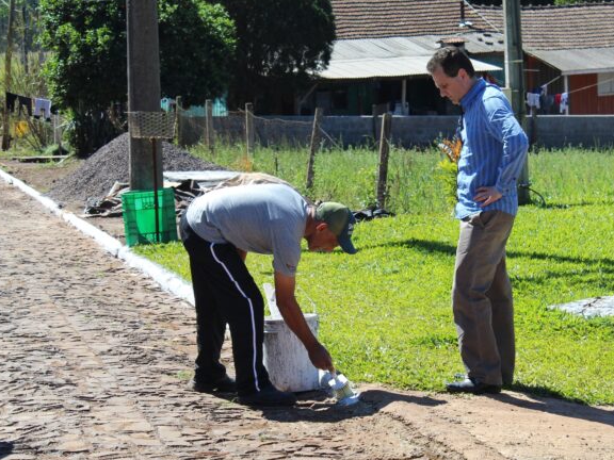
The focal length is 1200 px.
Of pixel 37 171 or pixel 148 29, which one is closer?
pixel 148 29

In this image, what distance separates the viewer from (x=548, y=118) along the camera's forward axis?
95.6ft

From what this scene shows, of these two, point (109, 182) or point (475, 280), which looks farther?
point (109, 182)

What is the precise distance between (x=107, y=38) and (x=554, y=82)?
765 inches

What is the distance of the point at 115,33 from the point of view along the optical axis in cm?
2801

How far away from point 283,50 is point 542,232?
24.5 metres

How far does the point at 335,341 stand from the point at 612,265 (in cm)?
380

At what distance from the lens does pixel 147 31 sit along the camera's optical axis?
14.8 meters

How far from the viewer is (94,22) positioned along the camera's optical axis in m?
28.3

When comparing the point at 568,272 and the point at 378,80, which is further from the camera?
the point at 378,80

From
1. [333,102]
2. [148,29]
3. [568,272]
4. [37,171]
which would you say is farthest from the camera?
[333,102]

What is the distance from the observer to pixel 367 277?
11.2 m

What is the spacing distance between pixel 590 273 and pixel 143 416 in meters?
5.43

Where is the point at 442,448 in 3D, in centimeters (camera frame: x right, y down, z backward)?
(66, 107, -584)

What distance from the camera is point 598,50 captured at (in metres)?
41.9

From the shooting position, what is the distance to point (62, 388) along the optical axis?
7.13 meters

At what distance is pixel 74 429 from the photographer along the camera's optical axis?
6.21 metres

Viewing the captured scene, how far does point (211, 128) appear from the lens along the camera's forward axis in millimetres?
24840

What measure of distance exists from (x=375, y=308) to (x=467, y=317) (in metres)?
2.84

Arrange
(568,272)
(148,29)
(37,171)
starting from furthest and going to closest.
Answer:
1. (37,171)
2. (148,29)
3. (568,272)

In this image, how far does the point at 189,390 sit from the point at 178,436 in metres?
1.06

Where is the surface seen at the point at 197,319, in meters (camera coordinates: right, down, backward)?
(-0.64, 0.53, -7.09)

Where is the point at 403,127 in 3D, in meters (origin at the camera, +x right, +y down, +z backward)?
(2.38, -2.54, -29.61)
